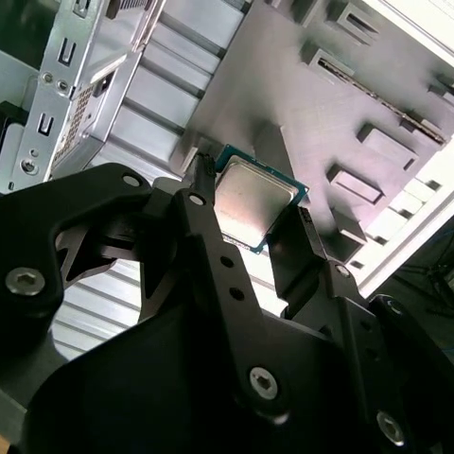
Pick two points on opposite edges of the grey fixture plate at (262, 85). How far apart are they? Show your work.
Real size ~ 21.5 cm
Edges: (222, 61), (420, 168)
Apparent size = sqrt((420 - 222)**2 + (168 - 61)**2) = 225 px
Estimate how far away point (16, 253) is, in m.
0.070
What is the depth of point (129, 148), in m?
0.370
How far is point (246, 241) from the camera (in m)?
0.158
